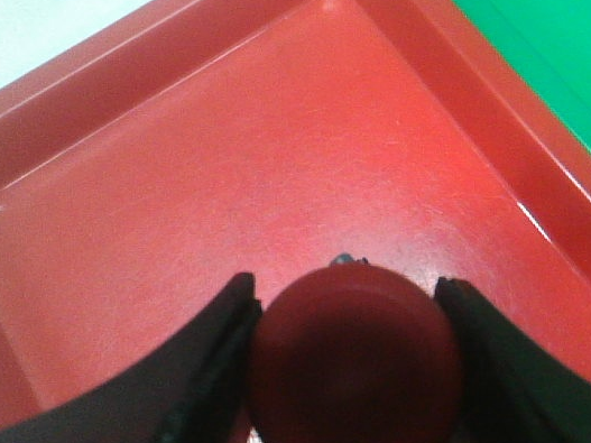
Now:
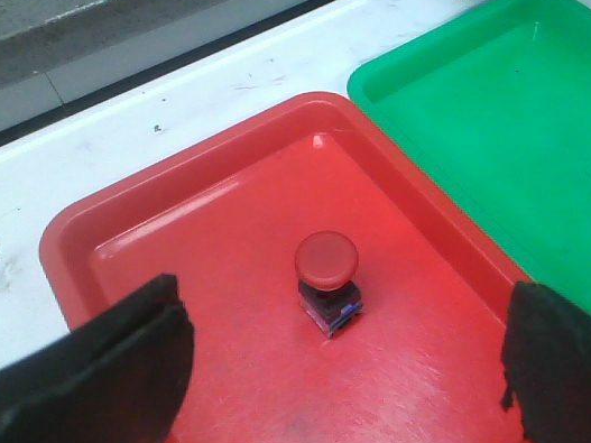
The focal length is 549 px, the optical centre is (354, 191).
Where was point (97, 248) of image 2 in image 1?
out of view
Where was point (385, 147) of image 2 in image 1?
[453, 27]
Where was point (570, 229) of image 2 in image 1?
out of view
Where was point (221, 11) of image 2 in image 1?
out of view
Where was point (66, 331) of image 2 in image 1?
out of view
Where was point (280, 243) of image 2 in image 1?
[275, 201]
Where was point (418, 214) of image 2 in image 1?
[509, 154]
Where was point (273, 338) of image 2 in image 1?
hidden
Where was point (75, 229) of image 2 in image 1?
out of view
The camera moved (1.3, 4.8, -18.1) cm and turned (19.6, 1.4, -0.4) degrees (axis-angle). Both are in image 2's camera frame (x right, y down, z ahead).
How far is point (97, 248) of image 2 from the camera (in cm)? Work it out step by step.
Same point in image 1: out of view, so can't triangulate
Estimated depth ≈ 41.5 cm
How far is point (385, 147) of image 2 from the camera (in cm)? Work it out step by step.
Same point in image 1: (453, 27)
Lens distortion: small
With the camera's turn undone = (453, 27) rotated by (-19.6, -1.4, 0.4) degrees = (436, 220)
Disparity in y = 220 − 147 = 73 px
Pixels from centre = 220 − 191 = 29 px
Depth = (focal length × move down − pixels from centre × move ahead) ÷ disparity = (549 × 4.8 − 29 × (-18.1)) ÷ 73 = (2635.2 − (-524.9)) ÷ 73 = 3160.1 ÷ 73 = 43.3 cm
